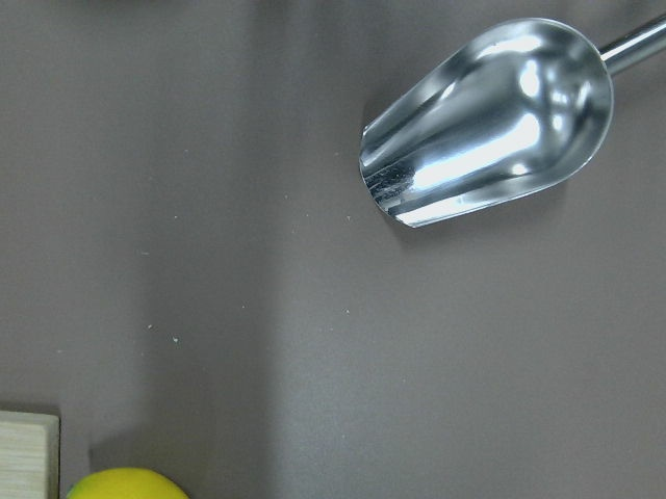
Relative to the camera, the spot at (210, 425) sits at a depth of 32.9 cm.
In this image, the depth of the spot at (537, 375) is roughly 32.5 cm.
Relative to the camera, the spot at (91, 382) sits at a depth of 32.7 cm.
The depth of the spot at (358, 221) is 31.9 cm.
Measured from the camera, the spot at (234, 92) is 31.4 cm away.
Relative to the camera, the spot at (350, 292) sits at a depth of 32.2 cm.
